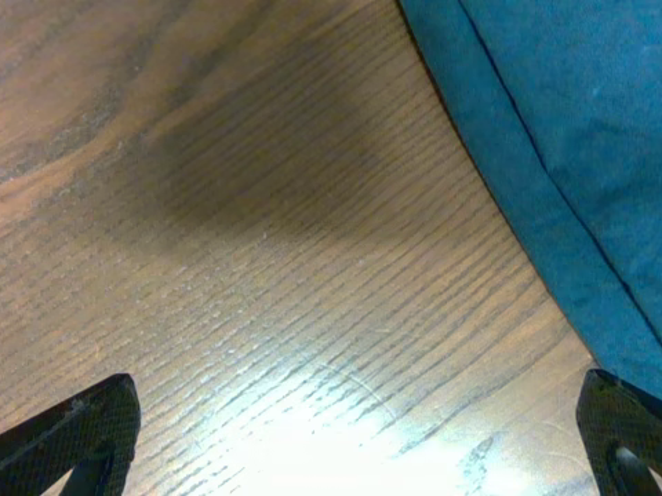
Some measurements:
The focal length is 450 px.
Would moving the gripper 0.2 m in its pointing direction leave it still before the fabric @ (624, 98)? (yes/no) no
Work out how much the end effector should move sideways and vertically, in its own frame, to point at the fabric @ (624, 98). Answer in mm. right: 109 mm; up: 51 mm
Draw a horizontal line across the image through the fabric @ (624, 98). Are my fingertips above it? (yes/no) no
